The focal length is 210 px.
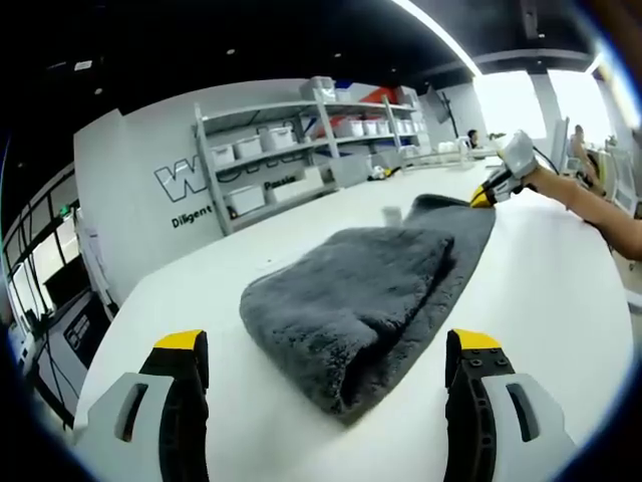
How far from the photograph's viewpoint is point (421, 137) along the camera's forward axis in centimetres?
436.9

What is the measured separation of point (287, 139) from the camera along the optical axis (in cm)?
221.8

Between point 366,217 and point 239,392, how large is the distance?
49.5 cm

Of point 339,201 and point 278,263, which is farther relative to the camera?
point 339,201

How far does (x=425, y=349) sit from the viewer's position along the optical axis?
0.14 m

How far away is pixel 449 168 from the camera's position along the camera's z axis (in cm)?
105.7

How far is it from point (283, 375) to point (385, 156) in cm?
341.3

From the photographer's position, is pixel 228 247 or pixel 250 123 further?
pixel 250 123

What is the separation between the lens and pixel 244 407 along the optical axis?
0.13m

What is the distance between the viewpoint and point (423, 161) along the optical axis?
113.6 centimetres

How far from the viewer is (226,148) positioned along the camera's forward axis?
193.6 cm

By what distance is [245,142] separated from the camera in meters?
2.04

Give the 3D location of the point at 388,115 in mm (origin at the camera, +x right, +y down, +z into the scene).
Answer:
(1089, -2143, 3120)

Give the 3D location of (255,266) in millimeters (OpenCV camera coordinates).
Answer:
(-152, 57, 440)

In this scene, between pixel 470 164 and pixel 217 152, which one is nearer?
pixel 470 164

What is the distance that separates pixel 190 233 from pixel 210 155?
102.0cm

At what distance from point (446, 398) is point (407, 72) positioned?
5422 mm
